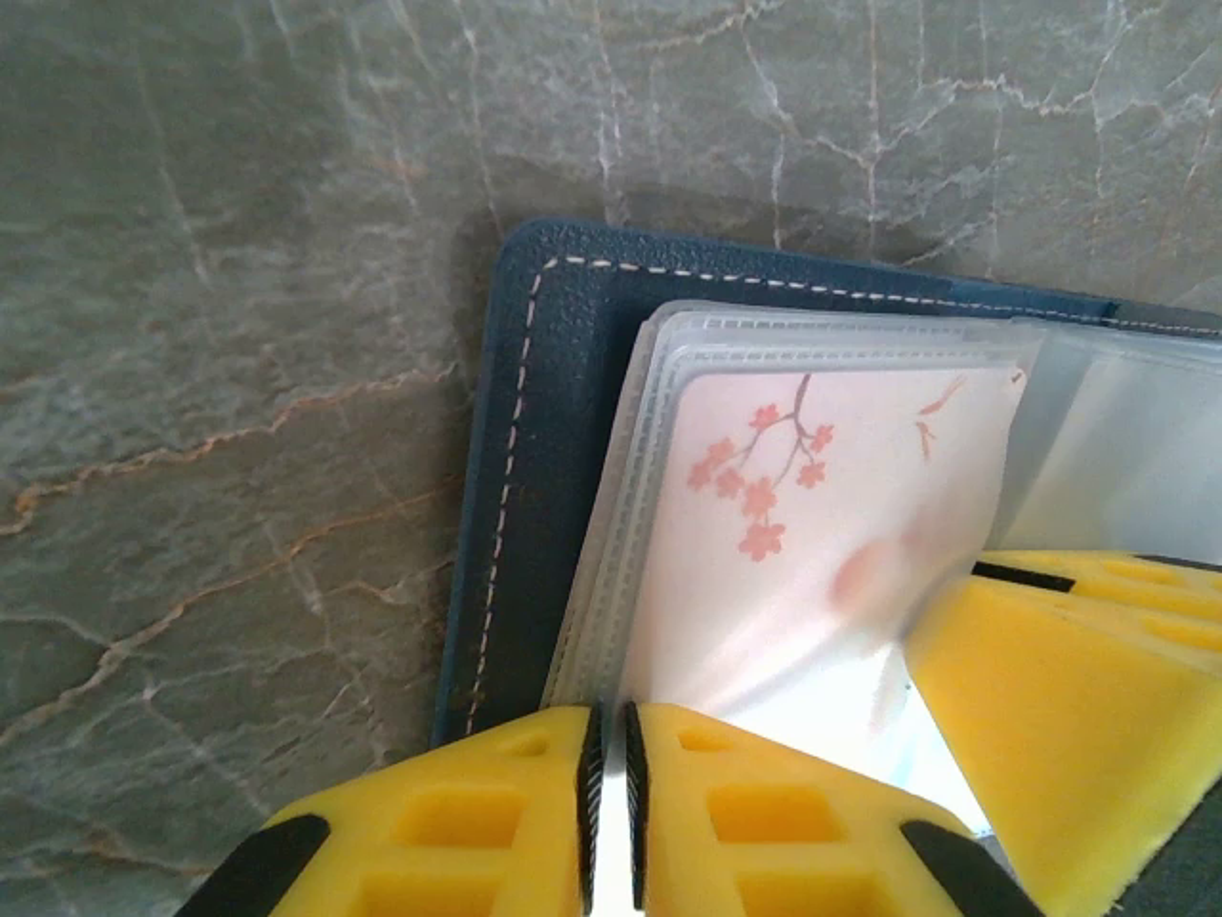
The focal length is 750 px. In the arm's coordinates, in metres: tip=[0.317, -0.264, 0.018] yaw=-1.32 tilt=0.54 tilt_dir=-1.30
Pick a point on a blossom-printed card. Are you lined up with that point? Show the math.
Blossom-printed card: pixel (802, 497)
Where the gripper would land: (611, 738)
Error right in the picture ≈ 0.024 m
Error up in the picture ≈ 0.030 m
Picture right, in the arm's axes = (cos(yaw), sin(yaw)) = (cos(-1.32), sin(-1.32)) = (0.248, -0.969)
Picture up, in the arm's axes = (-sin(yaw), cos(yaw)) = (0.969, 0.248)
Move = error right × picture right + error up × picture up = 0.024 × (0.248, -0.969) + 0.030 × (0.969, 0.248) = (0.035, -0.016) m
New position = tip + move = (0.317, -0.264) + (0.035, -0.016) = (0.352, -0.280) m
Length of the move = √(0.035² + (-0.016)²) = 0.038 m
Lined up (within 0.02 m)? 0.038 ≥ 0.02, so no
